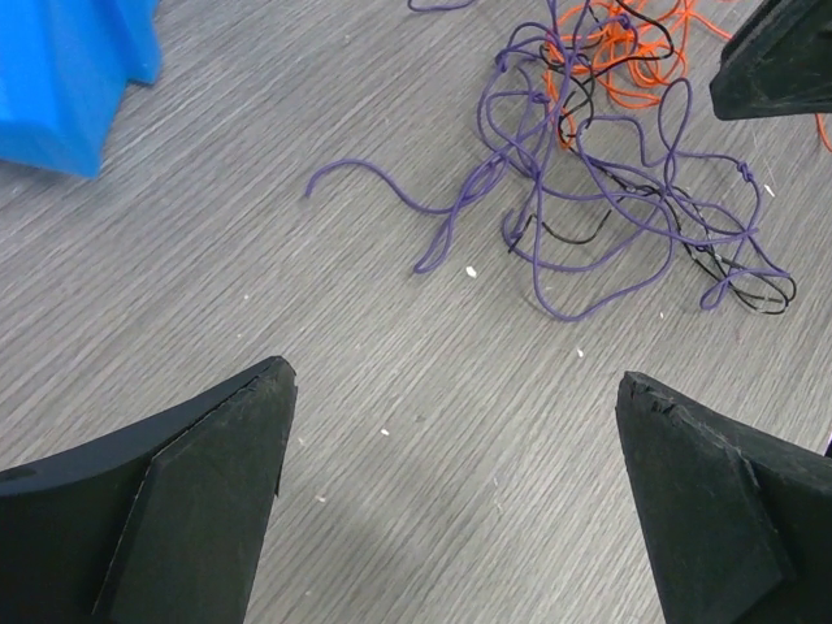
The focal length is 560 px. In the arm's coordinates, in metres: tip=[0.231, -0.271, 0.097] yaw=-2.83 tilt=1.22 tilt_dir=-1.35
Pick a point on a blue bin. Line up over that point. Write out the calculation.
Blue bin: pixel (27, 64)
Spot straight below the gripper: (409, 427)
Offset right in the image ≈ -0.125 m
Offset up in the image ≈ 0.089 m
Image right, in the arm's axes = (cos(yaw), sin(yaw)) = (cos(-2.83), sin(-2.83)) = (-0.952, -0.307)
Image up, in the arm's axes = (-sin(yaw), cos(yaw)) = (0.307, -0.952)
Move = offset right · image right + offset up · image up = -0.125 · (-0.952, -0.307) + 0.089 · (0.307, -0.952) = (0.146, -0.046) m
New position = tip + move = (0.231, -0.271) + (0.146, -0.046) = (0.377, -0.317) m
Distance to move = √(0.146² + (-0.046)²) = 0.153 m
Lined up to begin with (within 0.02 m)? 0.153 ≥ 0.02, so no
